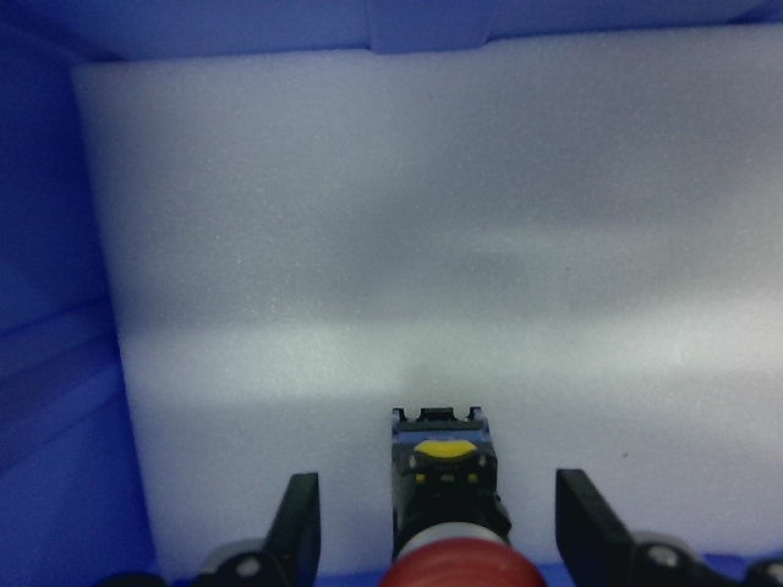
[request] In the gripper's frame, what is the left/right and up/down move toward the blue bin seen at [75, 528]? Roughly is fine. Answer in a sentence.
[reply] The end effector points straight at the blue bin after shifting 113 millimetres to the left and 18 millimetres down.
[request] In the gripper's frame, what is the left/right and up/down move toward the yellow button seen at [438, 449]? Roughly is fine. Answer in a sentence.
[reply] The end effector points straight at the yellow button seen at [438, 449] after shifting 1 millimetre to the right and 10 millimetres up.
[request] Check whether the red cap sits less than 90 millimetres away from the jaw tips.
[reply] Yes.
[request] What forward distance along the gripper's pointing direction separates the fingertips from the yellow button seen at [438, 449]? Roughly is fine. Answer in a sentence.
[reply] Looking down the gripper's axis, the fingertips are behind the yellow button seen at [438, 449] by 12 millimetres.
